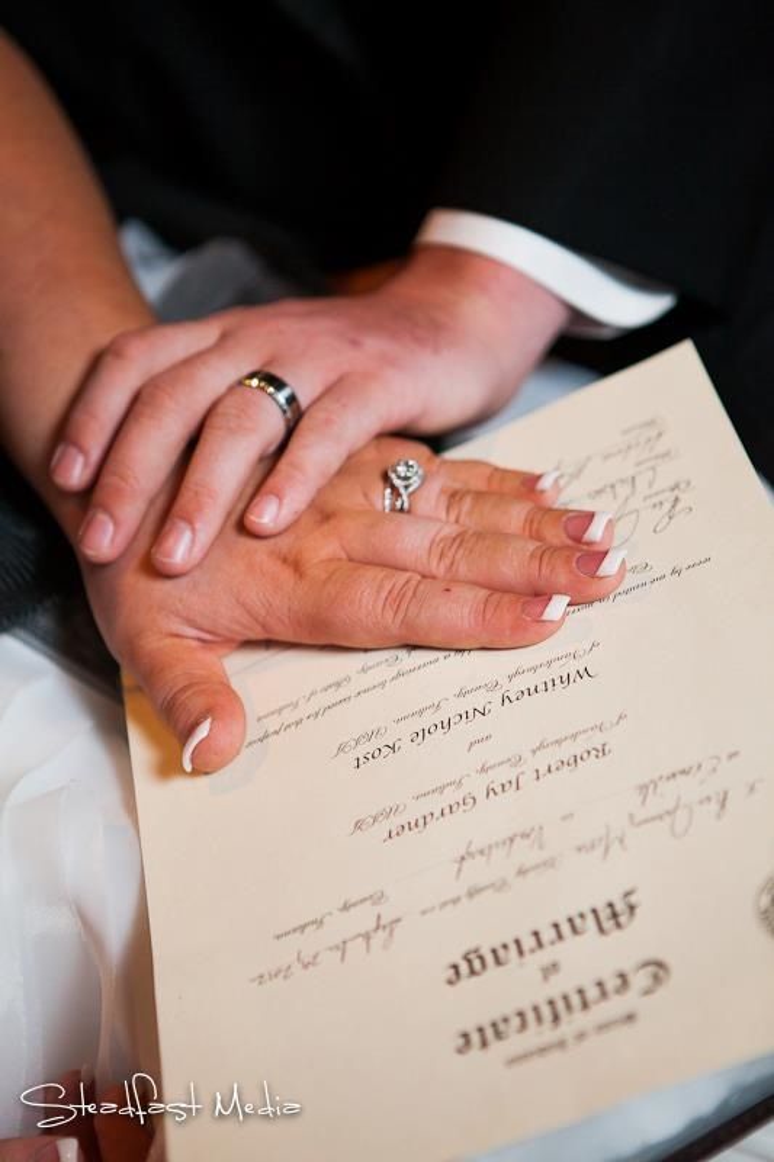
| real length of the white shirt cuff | 8 cm |
